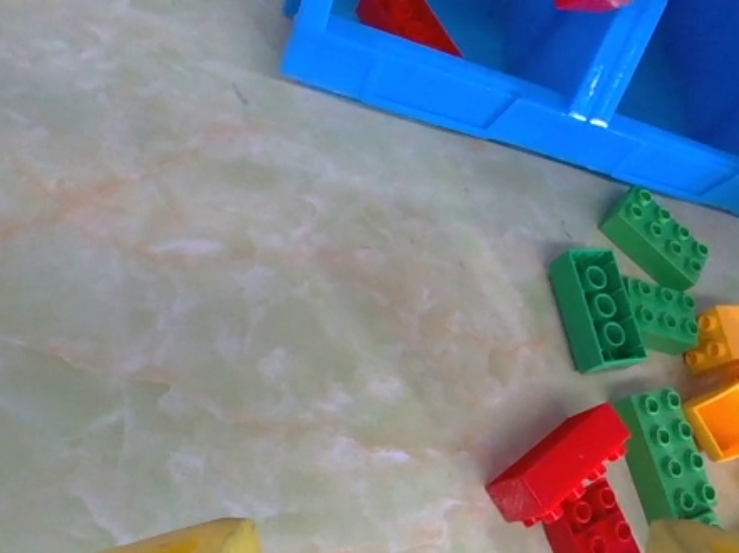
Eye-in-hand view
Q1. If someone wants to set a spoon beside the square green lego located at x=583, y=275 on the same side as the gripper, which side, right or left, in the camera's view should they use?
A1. left

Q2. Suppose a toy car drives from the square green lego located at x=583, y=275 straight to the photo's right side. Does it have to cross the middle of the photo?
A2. no

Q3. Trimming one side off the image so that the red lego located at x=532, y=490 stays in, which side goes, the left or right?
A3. left

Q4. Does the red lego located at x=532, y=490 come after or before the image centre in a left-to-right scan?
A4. after

